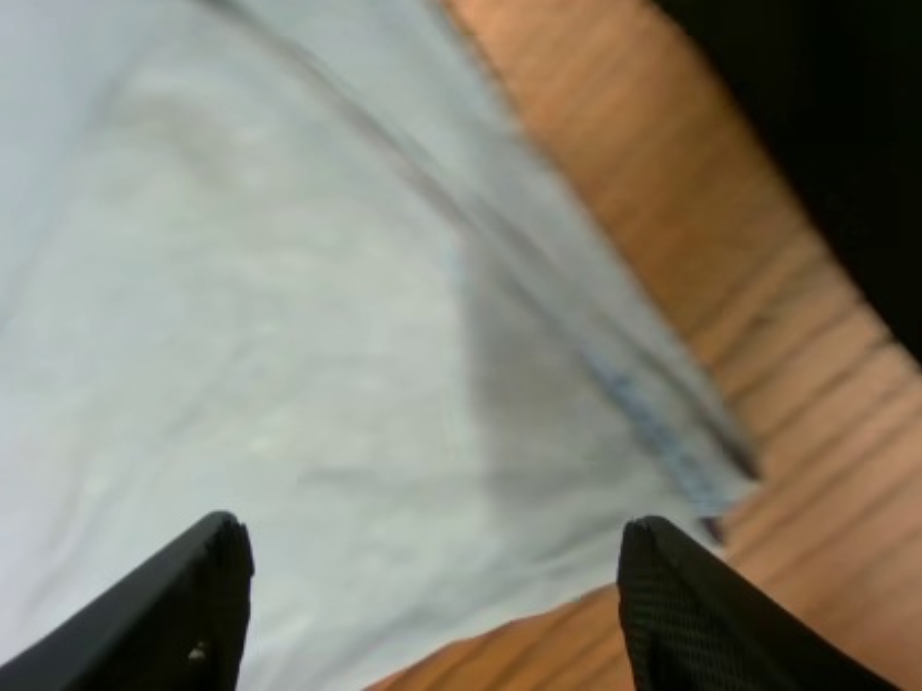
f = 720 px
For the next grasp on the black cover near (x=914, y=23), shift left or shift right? Right.
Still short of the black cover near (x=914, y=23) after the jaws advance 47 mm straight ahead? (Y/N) Y.
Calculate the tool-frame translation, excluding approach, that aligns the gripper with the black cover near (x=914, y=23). 91 mm right, then 61 mm up.
